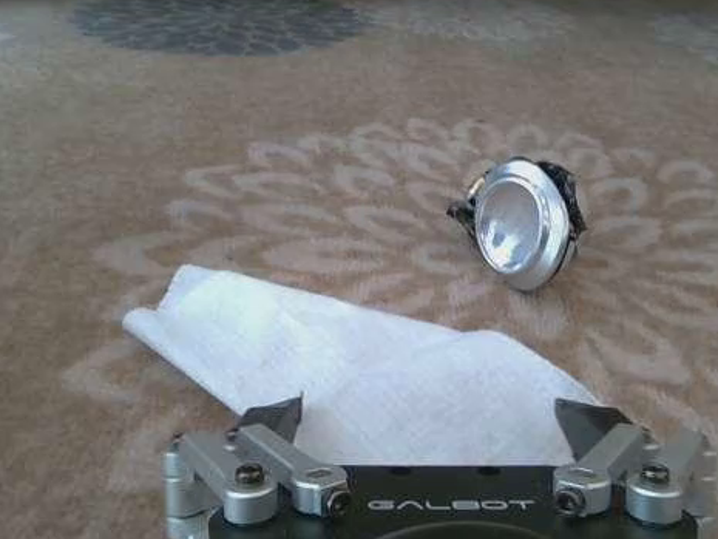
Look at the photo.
Question: Camera-to-spot at pixel 263,348 range?
A) 26 centimeters B) 72 centimeters C) 51 centimeters D) 36 centimeters
Answer: A

Question: Give me the range from the camera to the white paper seen at 338,365.
A) 41 centimeters B) 25 centimeters C) 66 centimeters
Answer: B

Question: How far are the white paper seen at 338,365 and the spot at pixel 602,39 from each other?
A) 71 centimeters B) 344 centimeters C) 156 centimeters D) 757 centimeters
Answer: A

Question: I want to know how far the spot at pixel 638,399 is from the camera.
A) 116 centimeters B) 25 centimeters C) 54 centimeters D) 250 centimeters
Answer: B

Question: Would you say the spot at pixel 91,516 sits under 30 centimeters away from the camera?
A) Yes B) No
Answer: A

Question: From this vantage point, how far off is the spot at pixel 602,39?
A) 39 centimeters B) 78 centimeters
Answer: B

Question: Distance of the spot at pixel 488,162 from the lens?
A) 66 centimeters B) 44 centimeters
Answer: B

Question: Could you tell me how far apart the spot at pixel 638,399 and the spot at pixel 263,348 really are?
A) 23 centimeters B) 16 centimeters
Answer: B

